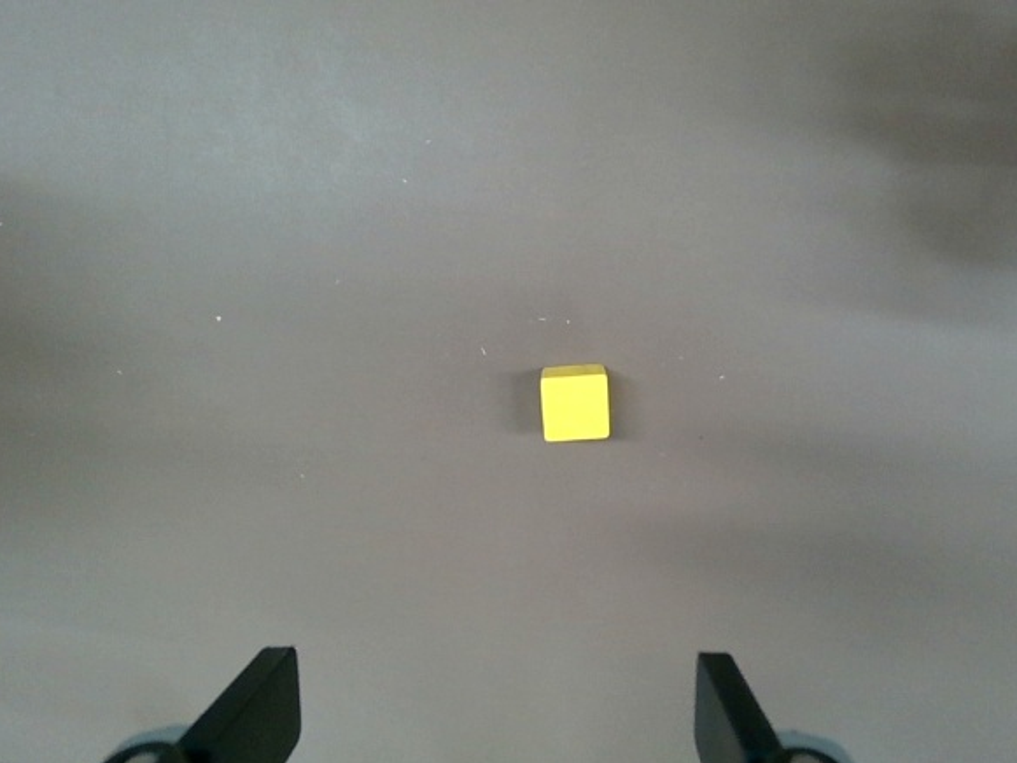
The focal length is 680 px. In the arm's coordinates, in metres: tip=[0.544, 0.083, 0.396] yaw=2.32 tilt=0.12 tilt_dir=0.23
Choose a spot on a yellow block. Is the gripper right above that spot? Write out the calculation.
Yellow block: pixel (573, 392)
Where the gripper would land: (556, 401)
Offset right in the picture ≈ 0.011 m
Offset up in the picture ≈ 0.006 m
Picture right, in the arm's axes = (cos(yaw), sin(yaw)) = (cos(2.32), sin(2.32)) = (-0.681, 0.732)
Picture up, in the arm's axes = (-sin(yaw), cos(yaw)) = (-0.732, -0.681)
Move = offset right × picture right + offset up × picture up = 0.011 × (-0.681, 0.732) + 0.006 × (-0.732, -0.681) = (-0.012, 0.004) m
Goal = tip + move = (0.544, 0.083) + (-0.012, 0.004) = (0.532, 0.087) m
Length of the move = √((-0.012)² + 0.004²) = 0.013 m
Lined up (within 0.02 m)? 0.013 < 0.02, so yes
